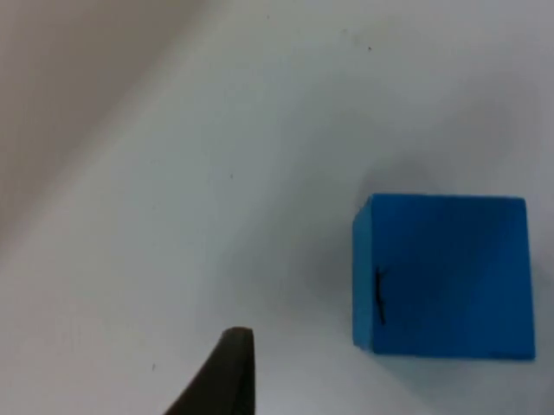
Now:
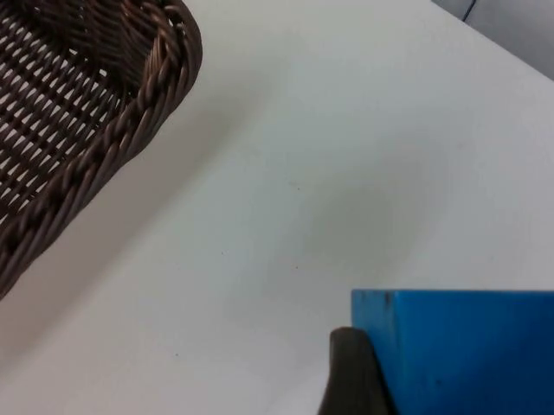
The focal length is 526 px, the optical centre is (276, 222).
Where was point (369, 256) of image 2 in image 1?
[504, 174]
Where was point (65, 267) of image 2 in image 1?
out of view
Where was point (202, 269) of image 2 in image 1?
[188, 209]
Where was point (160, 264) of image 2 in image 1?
[109, 202]
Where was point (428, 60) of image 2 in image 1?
out of view
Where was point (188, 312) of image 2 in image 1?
[163, 291]
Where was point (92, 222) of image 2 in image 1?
out of view
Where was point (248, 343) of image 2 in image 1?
[277, 347]
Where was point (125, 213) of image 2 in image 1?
[39, 108]
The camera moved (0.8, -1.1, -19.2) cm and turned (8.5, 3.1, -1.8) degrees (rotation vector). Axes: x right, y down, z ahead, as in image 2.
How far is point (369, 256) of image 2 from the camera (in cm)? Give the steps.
Match in image 1: (504, 174)
Lens distortion: small
Without the rotation = (504, 174) rotated by (-8.5, -3.1, 1.8) degrees = (471, 259)
Shift in x = 471 − 369 = 102 px
Pixels from centre = 471 − 276 = 195 px
Depth = (focal length × move right − pixels from centre × move ahead) ÷ shift = (526 × 0.8 − 195 × (-19.2)) ÷ 102 = (420.8 − (-3744)) ÷ 102 = 4164.8 ÷ 102 = 40.8 cm
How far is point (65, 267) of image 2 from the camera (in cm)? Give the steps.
Match in image 1: out of view, so can't triangulate
Depth ≈ 39.9 cm
